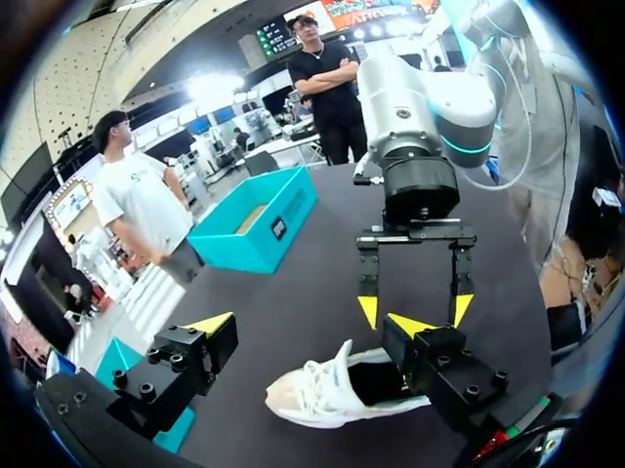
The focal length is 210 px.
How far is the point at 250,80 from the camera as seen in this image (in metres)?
5.416

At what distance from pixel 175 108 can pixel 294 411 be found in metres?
7.351

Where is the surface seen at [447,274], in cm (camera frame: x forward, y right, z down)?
(34.5, 27.4, 7.2)

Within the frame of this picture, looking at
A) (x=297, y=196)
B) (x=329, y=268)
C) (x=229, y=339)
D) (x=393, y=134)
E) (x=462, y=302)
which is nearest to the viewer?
(x=229, y=339)

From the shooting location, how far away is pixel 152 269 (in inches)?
112.69

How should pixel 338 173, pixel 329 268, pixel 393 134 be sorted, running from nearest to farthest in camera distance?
1. pixel 393 134
2. pixel 329 268
3. pixel 338 173

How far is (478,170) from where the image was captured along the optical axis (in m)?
0.554

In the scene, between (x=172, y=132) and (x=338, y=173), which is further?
(x=172, y=132)

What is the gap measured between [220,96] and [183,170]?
9.834 ft

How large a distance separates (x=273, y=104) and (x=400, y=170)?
6.871m

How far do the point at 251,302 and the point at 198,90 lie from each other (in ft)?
24.466

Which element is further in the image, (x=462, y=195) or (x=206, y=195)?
(x=206, y=195)

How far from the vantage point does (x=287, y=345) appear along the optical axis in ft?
1.177

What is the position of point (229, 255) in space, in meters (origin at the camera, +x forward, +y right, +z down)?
(0.548, -0.227, 0.049)

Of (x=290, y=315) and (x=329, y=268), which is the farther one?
(x=329, y=268)

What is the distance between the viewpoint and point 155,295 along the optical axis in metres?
2.177

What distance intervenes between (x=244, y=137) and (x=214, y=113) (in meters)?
2.024

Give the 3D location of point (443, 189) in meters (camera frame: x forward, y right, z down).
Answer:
(0.131, 0.101, -0.037)

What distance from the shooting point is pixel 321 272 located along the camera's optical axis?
1.566ft

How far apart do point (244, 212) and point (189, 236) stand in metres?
0.281

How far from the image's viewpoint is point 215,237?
50.4 cm

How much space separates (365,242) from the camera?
0.214 m

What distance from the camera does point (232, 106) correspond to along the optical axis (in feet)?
18.147
